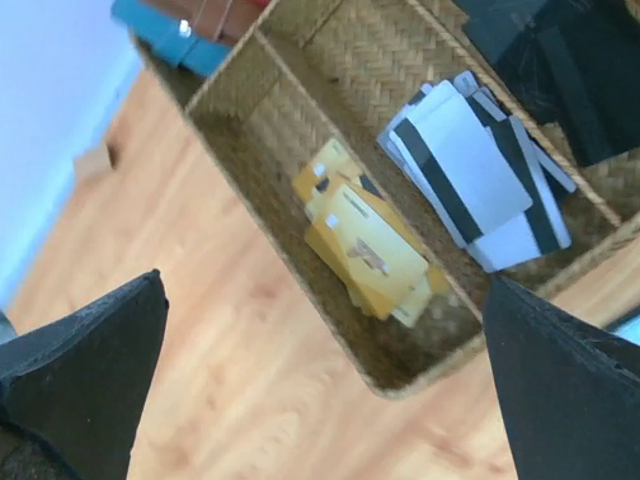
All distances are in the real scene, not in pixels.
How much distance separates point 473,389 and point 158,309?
0.272m

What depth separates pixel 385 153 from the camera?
1.251 ft

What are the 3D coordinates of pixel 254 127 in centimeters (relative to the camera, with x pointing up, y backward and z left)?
(9.1, -44.2, 5.3)

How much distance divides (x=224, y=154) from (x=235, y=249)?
3.65 inches

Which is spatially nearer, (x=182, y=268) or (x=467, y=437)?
(x=467, y=437)

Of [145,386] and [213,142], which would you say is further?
[213,142]

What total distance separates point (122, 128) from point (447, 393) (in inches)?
14.90

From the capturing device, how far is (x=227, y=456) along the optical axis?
47.3 centimetres

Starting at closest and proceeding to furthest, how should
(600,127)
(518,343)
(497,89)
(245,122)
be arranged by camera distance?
(518,343)
(497,89)
(600,127)
(245,122)

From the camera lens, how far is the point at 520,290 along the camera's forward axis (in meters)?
0.130

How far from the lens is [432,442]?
1.239 ft

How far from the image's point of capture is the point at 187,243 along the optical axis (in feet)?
1.601

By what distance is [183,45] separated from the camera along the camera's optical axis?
0.418 metres

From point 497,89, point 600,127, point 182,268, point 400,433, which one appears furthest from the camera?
point 182,268

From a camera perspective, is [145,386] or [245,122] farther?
[245,122]

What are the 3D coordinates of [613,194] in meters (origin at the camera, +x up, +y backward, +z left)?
(0.026, -0.311, -0.169)

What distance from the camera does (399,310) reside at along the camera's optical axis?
37.3 cm

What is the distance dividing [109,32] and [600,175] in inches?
16.15

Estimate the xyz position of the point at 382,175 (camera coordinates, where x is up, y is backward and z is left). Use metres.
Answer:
(0.040, -0.342, -0.039)

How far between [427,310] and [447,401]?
0.206 ft

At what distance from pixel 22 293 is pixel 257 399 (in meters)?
0.336

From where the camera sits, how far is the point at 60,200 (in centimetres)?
57.6

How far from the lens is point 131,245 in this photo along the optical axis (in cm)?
52.4
